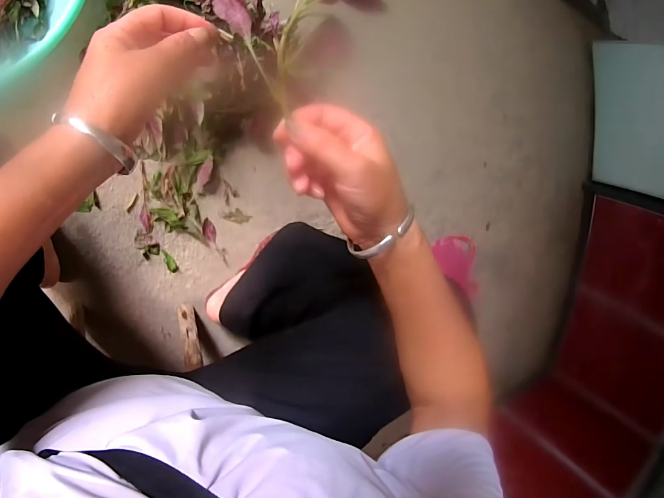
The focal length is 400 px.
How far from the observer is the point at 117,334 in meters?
0.62

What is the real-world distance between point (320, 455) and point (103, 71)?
255 mm

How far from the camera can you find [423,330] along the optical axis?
1.060 feet

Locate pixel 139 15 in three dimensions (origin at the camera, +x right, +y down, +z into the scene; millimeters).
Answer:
(-109, -145, 189)

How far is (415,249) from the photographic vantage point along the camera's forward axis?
0.30 metres

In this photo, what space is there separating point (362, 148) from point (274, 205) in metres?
0.47

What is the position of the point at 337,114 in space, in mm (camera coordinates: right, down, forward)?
(7, -98, 278)

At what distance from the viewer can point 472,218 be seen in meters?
1.03

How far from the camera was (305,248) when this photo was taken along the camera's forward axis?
1.847 ft

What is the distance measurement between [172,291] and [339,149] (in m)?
0.51

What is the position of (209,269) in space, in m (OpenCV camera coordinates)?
(-0.218, 0.037, 0.679)

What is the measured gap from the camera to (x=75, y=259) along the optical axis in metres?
0.55

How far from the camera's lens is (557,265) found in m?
1.34

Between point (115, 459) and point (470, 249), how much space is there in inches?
38.89

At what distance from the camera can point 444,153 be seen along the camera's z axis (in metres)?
0.92

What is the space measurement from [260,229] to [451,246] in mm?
486

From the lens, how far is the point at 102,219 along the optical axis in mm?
556

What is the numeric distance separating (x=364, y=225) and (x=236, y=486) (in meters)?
0.20
